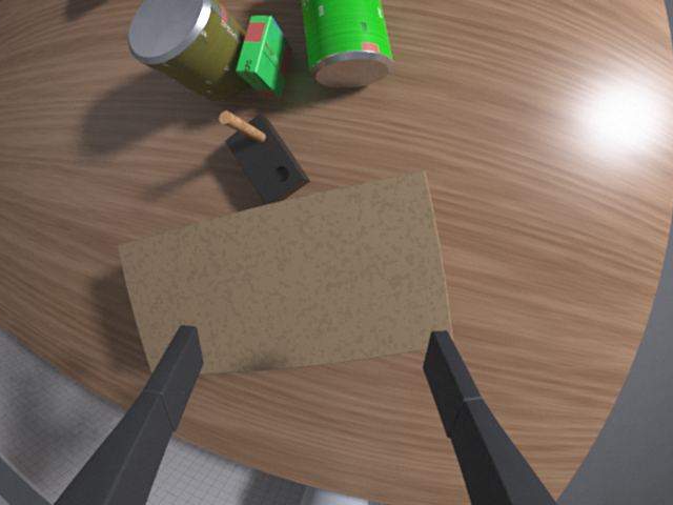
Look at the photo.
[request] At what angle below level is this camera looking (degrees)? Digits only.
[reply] 80
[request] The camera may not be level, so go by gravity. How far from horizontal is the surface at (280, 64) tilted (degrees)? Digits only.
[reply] 90
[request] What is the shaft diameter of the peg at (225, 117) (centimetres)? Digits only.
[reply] 0.9
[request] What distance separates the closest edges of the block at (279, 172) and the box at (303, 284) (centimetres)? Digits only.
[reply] 0.6
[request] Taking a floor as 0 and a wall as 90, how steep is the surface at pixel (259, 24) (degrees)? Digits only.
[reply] 0
